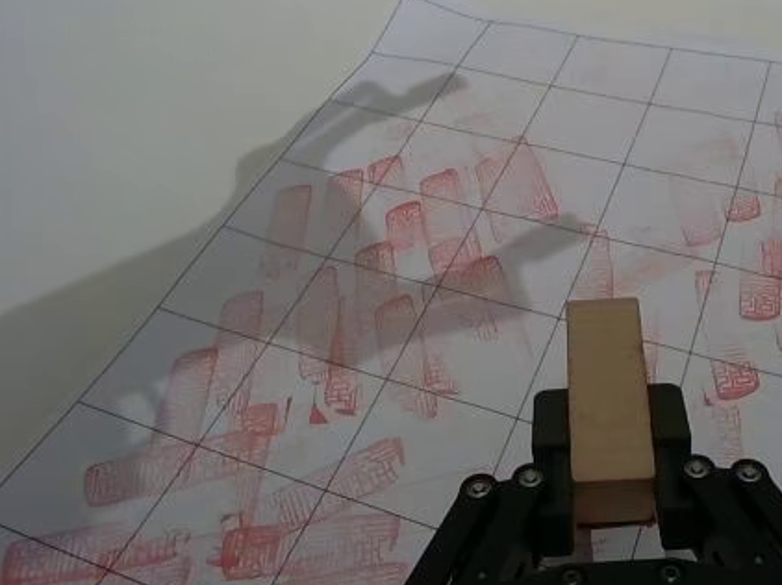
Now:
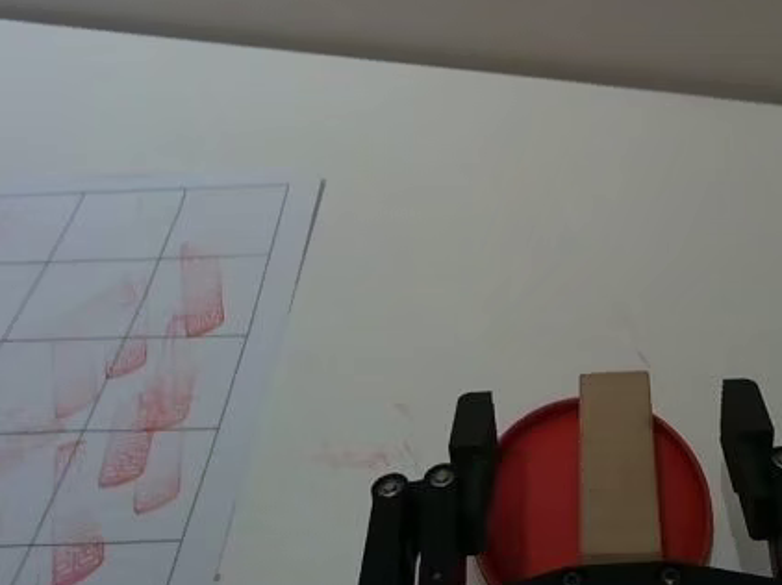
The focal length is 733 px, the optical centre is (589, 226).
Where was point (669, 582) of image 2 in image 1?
on the gripper
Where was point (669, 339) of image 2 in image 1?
out of view
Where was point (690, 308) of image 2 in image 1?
out of view
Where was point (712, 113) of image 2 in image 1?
out of view
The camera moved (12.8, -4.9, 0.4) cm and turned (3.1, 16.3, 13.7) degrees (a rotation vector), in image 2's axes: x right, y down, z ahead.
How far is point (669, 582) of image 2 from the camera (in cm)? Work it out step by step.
Match in image 1: it moves with the camera, so can't triangulate
Estimated depth ≈ 11.3 cm
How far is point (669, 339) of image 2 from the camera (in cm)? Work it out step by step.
Match in image 1: out of view, so can't triangulate
Estimated depth ≈ 26.9 cm
